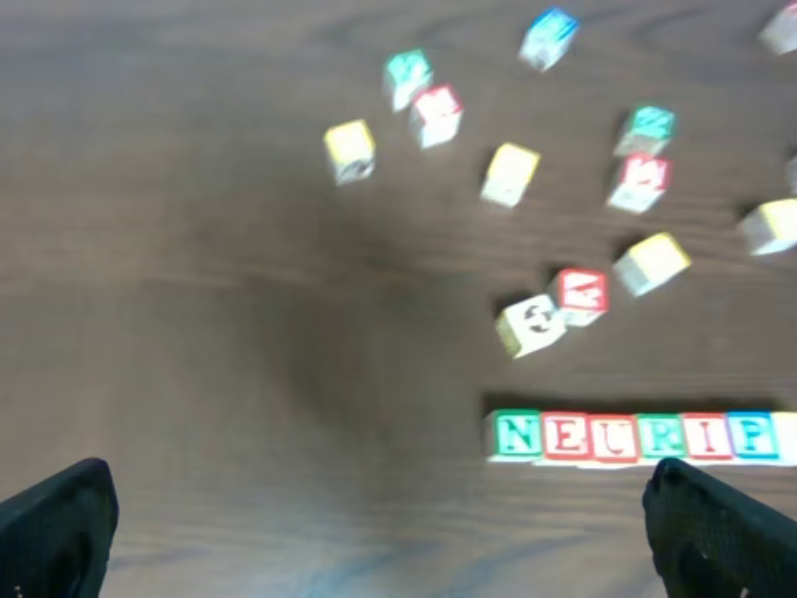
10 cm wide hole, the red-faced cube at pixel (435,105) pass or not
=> yes
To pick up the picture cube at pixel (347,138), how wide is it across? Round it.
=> About 4 cm across.
